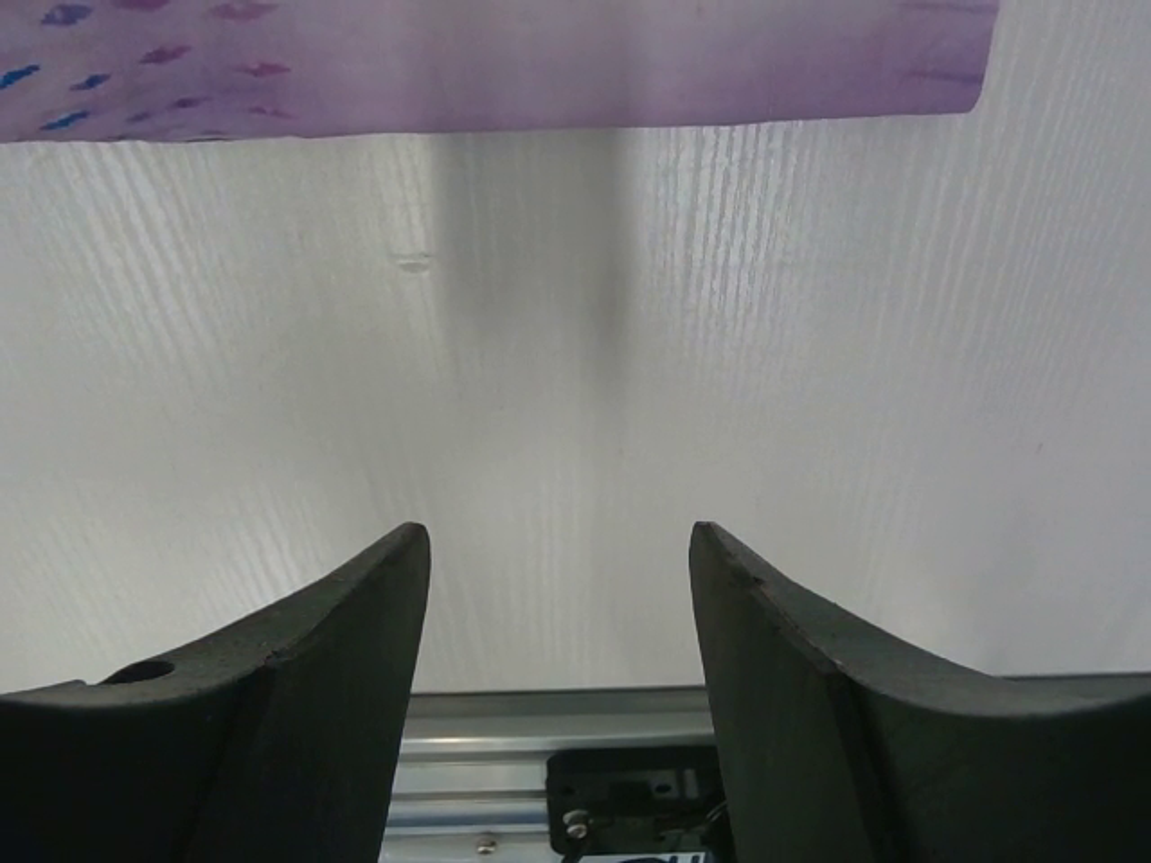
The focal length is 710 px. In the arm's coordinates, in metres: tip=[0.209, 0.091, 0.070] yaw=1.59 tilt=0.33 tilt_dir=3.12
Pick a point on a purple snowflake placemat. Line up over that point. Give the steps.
Purple snowflake placemat: pixel (94, 71)
Where the gripper would land: (557, 397)
Offset right in the picture ~ -0.098 m
Offset up in the picture ~ 0.083 m
Picture right, in the arm's axes = (cos(yaw), sin(yaw)) = (cos(1.59), sin(1.59)) = (-0.019, 1.000)
Picture up, in the arm's axes = (-sin(yaw), cos(yaw)) = (-1.000, -0.019)
Move = offset right * picture right + offset up * picture up = -0.098 * (-0.019, 1.000) + 0.083 * (-1.000, -0.019) = (-0.081, -0.100) m
Goal = tip + move = (0.209, 0.091) + (-0.081, -0.100) = (0.128, -0.009) m
Length of the move = sqrt((-0.081)**2 + (-0.100)**2) = 0.129 m
Lined up before the move (within 0.02 m)? 0.129 >= 0.02, so no
